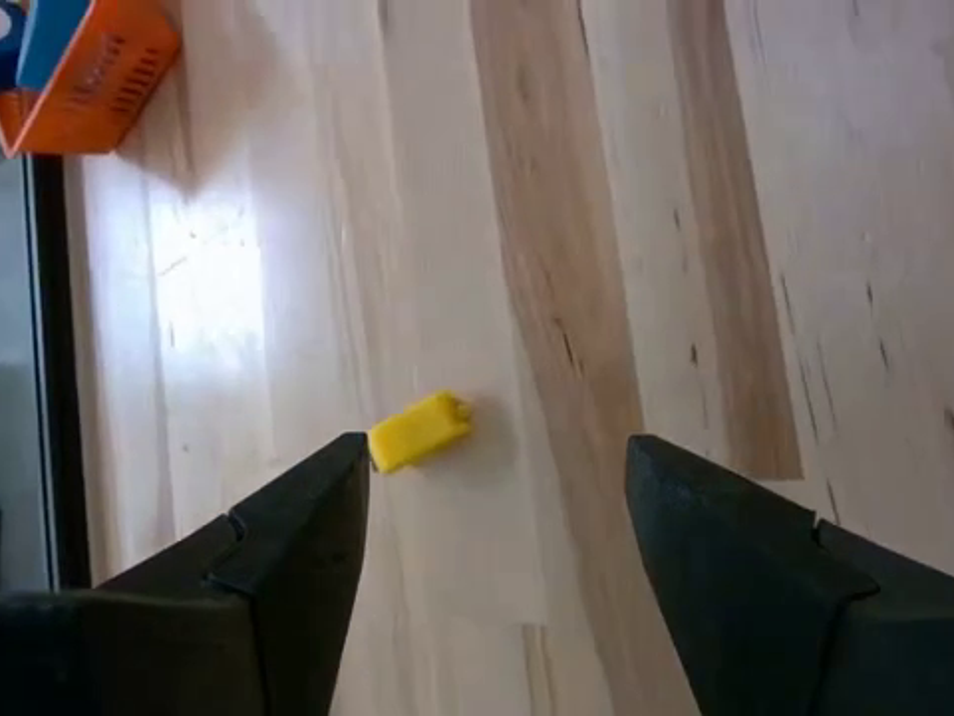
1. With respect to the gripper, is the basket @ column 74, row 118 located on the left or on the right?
left
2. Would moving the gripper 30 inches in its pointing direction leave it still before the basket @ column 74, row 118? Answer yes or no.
no
